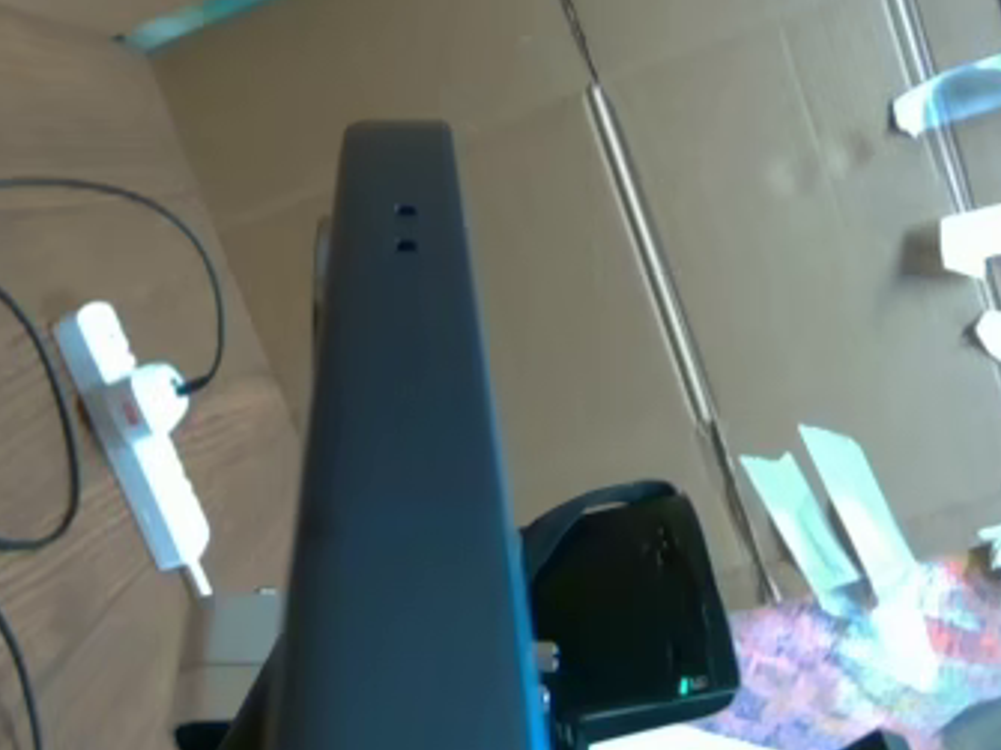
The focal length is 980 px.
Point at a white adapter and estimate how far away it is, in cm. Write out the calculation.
Location: (132, 395)
Edges: (93, 302), (202, 554)
Span in pixels = √((202 - 93)² + (554 - 302)²) = 275 px
Actual span ≈ 21.1 cm
Distance from the camera = focal length × actual span / span in pixels = 980 × 21.1 / 275 = 75.2 cm
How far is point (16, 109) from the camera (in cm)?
76.0
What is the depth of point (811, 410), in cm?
104.2
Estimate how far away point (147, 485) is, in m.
0.721
